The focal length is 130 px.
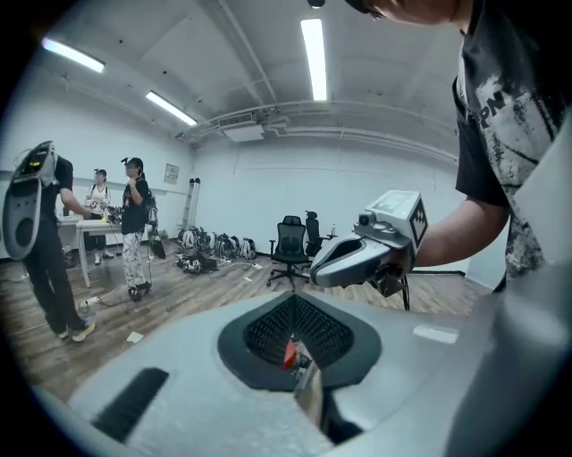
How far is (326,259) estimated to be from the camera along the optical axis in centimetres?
19.1

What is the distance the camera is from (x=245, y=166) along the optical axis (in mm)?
3293

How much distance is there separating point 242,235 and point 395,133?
435.3cm

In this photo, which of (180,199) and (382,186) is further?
(180,199)

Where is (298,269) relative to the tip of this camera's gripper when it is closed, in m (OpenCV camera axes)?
(0.167, 0.821, 2.534)

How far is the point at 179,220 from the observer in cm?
359.2

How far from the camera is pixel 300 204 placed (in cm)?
300.8

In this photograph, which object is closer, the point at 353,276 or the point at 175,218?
the point at 353,276

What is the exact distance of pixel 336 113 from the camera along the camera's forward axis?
2.216m

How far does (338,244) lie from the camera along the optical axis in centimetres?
20.8

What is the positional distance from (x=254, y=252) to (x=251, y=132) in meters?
2.797

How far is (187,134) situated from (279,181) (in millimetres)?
3191

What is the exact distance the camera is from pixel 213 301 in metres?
1.325

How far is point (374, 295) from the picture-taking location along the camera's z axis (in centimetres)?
169.1

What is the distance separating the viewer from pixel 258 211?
323.2 cm

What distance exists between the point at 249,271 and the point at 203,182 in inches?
125.50

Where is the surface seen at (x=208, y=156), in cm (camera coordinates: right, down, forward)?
(-254.4, -216.8, 356.7)

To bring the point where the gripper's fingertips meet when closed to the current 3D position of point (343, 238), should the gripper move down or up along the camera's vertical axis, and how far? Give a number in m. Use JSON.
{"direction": "up", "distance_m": 0.032}

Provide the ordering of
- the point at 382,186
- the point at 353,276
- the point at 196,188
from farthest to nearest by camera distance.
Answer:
the point at 196,188
the point at 382,186
the point at 353,276

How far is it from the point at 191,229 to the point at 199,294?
8.581ft

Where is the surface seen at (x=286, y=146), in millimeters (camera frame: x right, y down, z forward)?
(-95, -1953, 3045)

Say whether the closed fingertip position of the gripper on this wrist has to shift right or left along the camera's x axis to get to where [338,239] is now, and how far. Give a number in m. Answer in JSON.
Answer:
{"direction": "right", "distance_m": 0.073}

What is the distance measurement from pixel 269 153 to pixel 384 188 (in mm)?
2849

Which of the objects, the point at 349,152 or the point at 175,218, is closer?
the point at 349,152

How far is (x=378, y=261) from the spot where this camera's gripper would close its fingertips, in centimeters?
10.9

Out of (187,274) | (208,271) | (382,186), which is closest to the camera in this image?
(187,274)

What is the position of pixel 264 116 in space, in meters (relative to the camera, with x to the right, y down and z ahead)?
(-0.571, -2.393, 2.440)
